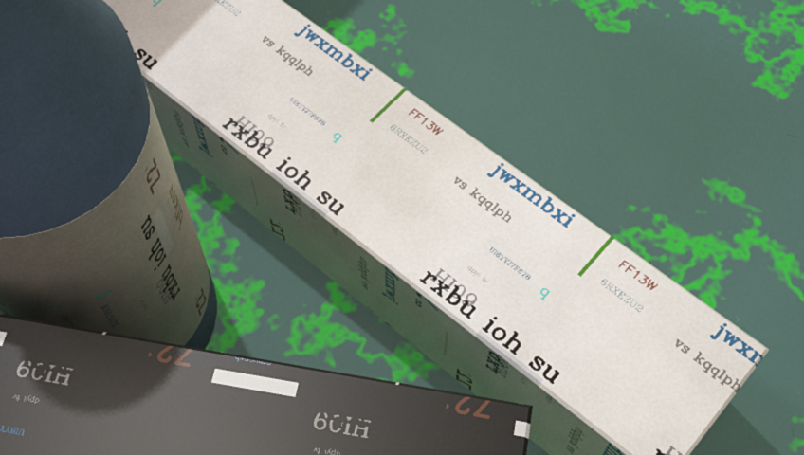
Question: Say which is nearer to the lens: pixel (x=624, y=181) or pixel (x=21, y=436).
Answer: pixel (x=21, y=436)

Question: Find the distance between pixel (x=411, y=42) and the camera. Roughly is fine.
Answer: 361 mm

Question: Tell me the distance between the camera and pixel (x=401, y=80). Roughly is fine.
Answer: 354 mm

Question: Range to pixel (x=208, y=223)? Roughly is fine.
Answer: 330 mm

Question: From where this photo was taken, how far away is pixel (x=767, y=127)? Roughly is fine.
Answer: 346 mm

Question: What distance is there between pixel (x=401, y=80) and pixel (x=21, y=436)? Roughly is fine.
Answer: 177 mm

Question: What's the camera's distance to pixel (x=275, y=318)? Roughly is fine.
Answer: 316 mm

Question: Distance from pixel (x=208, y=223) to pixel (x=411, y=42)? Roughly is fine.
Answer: 89 mm

